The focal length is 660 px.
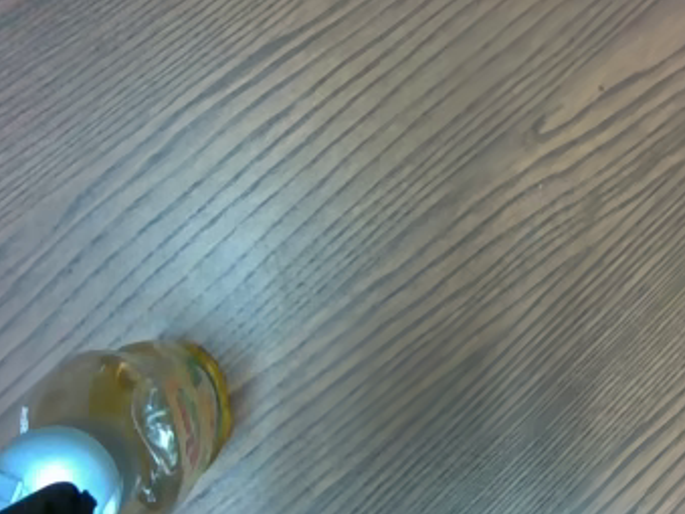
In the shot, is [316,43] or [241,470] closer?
[241,470]

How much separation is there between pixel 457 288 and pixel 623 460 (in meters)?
0.13

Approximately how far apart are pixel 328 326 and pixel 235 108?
120 mm

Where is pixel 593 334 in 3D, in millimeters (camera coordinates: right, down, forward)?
(137, 42, 341)

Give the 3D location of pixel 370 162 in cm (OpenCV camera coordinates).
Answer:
(1.6, -4.9, 34.5)

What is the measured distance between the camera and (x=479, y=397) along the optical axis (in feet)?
1.10

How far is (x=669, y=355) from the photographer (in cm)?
34.2

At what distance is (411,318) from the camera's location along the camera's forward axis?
1.109 feet

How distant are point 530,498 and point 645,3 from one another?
28.7 cm

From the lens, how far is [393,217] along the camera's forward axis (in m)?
0.34

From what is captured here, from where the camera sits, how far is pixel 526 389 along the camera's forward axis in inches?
13.26

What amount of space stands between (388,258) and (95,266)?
0.465 feet

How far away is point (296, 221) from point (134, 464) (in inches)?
6.55

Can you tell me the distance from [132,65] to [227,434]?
186 mm

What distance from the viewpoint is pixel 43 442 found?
0.17 m

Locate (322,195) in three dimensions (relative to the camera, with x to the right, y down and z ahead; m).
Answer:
(-0.009, -0.031, 0.342)

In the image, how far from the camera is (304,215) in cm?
34.1

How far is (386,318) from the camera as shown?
0.34 m

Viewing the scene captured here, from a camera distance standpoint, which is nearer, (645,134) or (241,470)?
(241,470)

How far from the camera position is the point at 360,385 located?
0.33 m
